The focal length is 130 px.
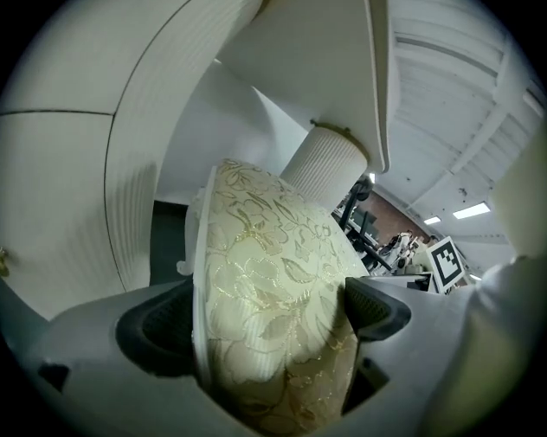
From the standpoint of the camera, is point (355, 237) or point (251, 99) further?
point (355, 237)

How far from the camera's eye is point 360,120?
0.258 metres

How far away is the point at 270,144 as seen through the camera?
0.665 meters

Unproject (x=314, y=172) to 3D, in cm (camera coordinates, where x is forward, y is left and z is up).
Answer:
(42.9, -14.3, 16.0)

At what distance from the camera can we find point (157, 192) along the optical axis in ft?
1.592

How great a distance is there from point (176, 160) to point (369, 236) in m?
3.839

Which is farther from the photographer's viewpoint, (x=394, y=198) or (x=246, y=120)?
(x=394, y=198)

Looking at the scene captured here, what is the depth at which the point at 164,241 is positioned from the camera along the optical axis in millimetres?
479

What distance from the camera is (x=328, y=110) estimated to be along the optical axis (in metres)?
0.310

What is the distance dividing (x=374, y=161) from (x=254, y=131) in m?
0.550

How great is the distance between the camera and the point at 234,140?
0.548m

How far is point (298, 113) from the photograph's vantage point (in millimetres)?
455

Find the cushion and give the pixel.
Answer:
(273,299)

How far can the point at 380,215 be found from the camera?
488.2cm

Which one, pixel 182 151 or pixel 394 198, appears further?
pixel 394 198

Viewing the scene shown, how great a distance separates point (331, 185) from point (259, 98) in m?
0.505

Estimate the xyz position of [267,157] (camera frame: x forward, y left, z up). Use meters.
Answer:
(0.715, 0.033, 0.358)

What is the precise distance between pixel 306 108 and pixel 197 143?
1.500 ft
